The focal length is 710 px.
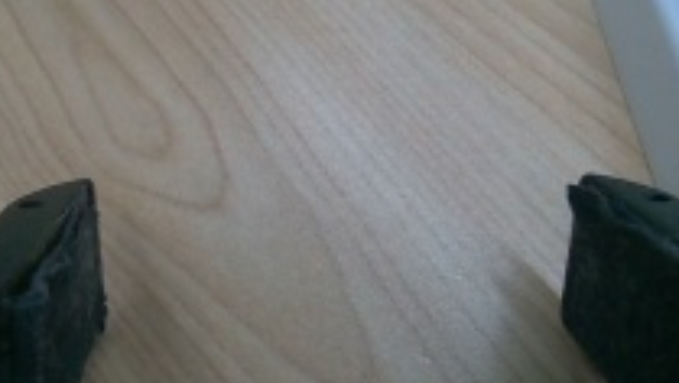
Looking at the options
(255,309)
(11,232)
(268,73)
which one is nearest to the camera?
(11,232)

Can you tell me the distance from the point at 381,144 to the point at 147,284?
0.045 m

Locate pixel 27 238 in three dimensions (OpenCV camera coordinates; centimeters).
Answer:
(-3.3, 0.5, 7.2)

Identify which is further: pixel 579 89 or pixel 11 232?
pixel 579 89

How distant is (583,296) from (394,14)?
0.067 metres

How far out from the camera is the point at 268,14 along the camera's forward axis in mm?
132

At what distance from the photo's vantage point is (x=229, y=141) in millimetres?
119

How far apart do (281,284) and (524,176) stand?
0.146 feet

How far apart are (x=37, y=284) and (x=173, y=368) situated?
1.48 inches

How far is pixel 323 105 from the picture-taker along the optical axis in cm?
12.3

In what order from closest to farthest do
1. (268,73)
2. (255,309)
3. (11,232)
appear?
(11,232) → (255,309) → (268,73)

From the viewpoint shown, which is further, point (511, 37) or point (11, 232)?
point (511, 37)

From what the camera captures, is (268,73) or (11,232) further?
(268,73)

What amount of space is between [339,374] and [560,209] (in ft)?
0.148

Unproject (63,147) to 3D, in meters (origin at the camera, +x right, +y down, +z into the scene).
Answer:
(-0.047, -0.007, 0.115)

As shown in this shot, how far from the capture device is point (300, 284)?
0.108 metres

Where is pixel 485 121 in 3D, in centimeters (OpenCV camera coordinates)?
(2.5, -1.2, 12.5)

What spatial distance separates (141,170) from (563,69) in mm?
77

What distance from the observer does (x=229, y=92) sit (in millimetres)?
123

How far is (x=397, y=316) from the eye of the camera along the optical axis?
0.107 meters

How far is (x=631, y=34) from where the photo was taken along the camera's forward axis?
12.8 centimetres

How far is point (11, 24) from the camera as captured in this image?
0.127 m

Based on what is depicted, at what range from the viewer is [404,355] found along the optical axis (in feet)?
0.341
